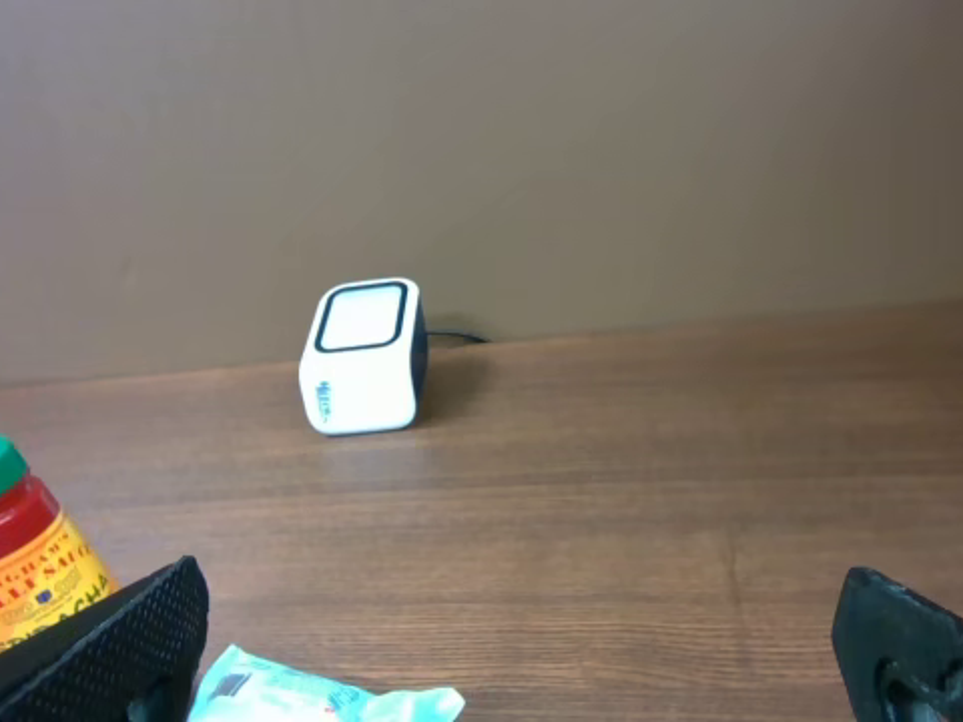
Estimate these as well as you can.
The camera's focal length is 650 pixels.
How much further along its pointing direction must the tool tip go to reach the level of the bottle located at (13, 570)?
~108 mm.

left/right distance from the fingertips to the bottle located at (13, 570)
185 mm to the left.

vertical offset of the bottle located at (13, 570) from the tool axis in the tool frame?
96 mm down.

